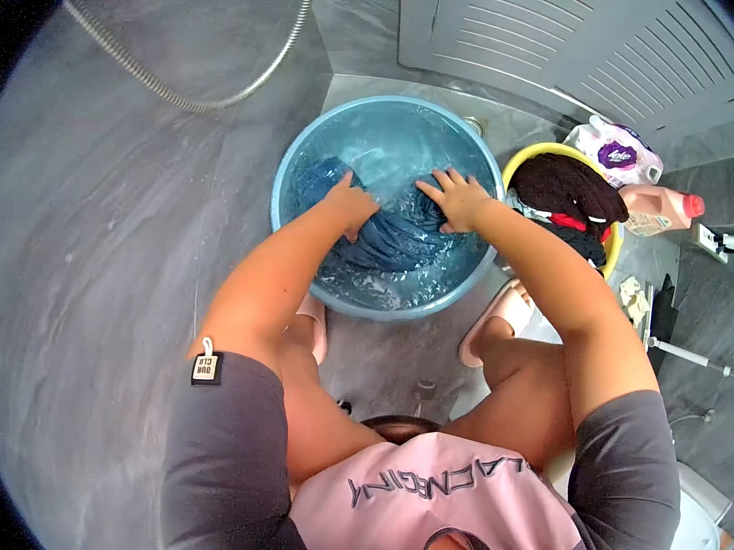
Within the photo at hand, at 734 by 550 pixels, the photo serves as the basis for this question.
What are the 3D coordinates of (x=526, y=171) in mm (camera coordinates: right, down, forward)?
(357, -241, 538)

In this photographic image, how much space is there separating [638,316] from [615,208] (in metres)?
0.504

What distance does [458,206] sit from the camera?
414 millimetres

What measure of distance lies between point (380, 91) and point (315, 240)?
613 mm

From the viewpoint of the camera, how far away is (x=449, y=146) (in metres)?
0.533

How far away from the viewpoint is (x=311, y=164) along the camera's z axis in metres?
0.550

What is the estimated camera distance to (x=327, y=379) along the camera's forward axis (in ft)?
2.397

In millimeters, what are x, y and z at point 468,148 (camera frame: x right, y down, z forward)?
(201, -261, 511)

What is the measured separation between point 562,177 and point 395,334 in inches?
22.13

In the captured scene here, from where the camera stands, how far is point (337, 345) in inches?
28.04

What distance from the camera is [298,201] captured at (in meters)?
0.550

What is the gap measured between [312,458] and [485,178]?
544mm

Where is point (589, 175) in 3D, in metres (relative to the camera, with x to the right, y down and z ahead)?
(0.497, -0.235, 0.466)

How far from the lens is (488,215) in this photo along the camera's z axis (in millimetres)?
361

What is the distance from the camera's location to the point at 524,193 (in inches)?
21.79

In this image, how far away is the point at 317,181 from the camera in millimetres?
553
